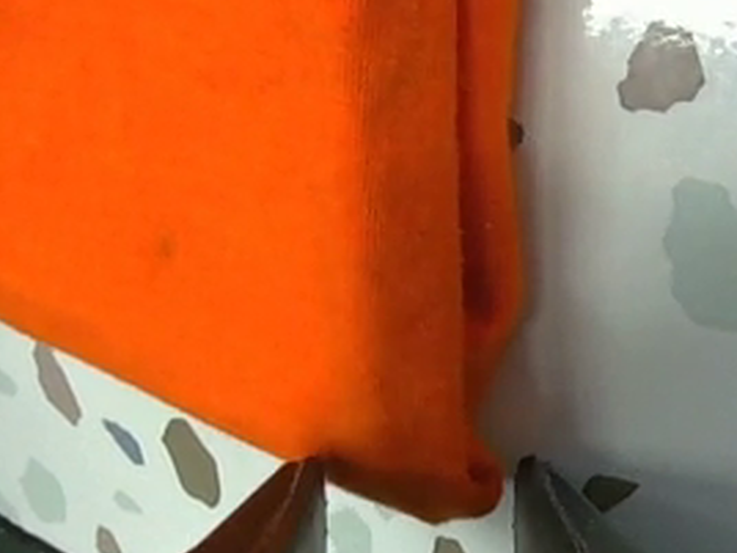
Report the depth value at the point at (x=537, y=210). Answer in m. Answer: ~0.13 m
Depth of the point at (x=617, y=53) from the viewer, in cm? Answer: ~12 cm
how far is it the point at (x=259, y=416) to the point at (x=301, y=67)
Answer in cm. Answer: ~6 cm
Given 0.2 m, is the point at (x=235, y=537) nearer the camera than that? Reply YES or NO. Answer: YES
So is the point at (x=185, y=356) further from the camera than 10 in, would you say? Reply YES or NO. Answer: NO
